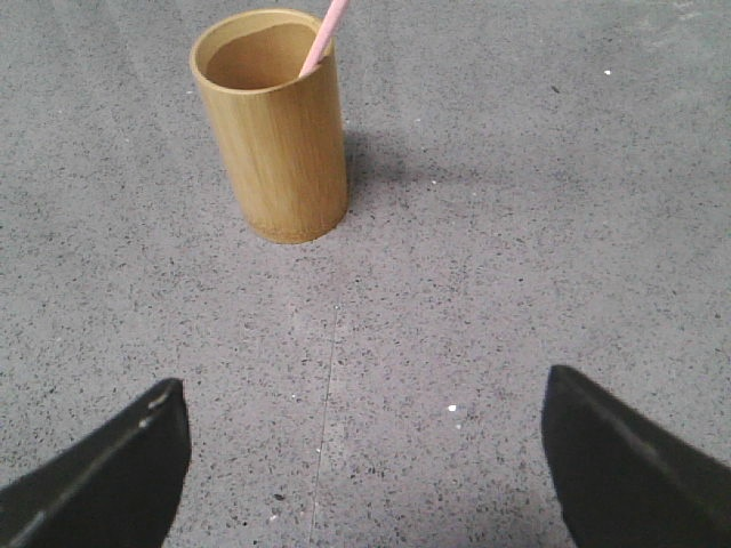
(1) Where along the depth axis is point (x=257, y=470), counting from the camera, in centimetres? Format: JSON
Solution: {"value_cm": 30.3}
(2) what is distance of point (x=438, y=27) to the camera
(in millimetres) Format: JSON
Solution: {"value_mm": 557}
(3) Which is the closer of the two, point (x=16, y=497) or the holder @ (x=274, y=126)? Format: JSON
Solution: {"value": "point (x=16, y=497)"}
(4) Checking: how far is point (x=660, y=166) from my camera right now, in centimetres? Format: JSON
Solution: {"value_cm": 42.8}
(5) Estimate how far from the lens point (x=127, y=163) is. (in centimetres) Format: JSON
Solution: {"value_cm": 45.6}
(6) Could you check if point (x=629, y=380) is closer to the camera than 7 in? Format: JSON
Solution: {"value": false}
